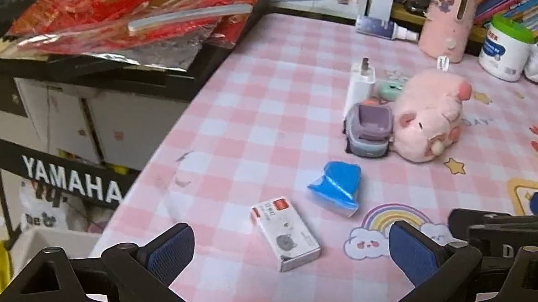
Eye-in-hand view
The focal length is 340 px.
Operator: How wide is the small white box where the fingers would close on it?
A) 5cm
B) 3cm
Robot: B
Operator: Find the depth of the purple toy truck.
A) 31cm
B) 147cm
C) 68cm
D) 317cm
Robot: A
Operator: Find the distance between the pink plush pig @ [431, 115] and the pink checked table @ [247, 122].
A) 19cm
B) 12cm
Robot: A
Operator: I need to know which is nearer the camera, the pink plush pig or the pink checked table.
A) the pink plush pig
B) the pink checked table
Robot: A
